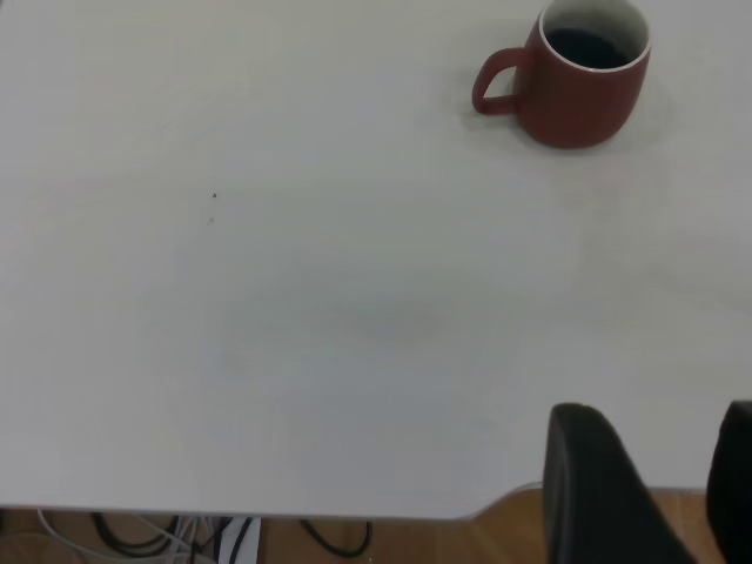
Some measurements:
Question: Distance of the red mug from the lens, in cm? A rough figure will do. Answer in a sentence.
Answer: It's roughly 54 centimeters from the lens.

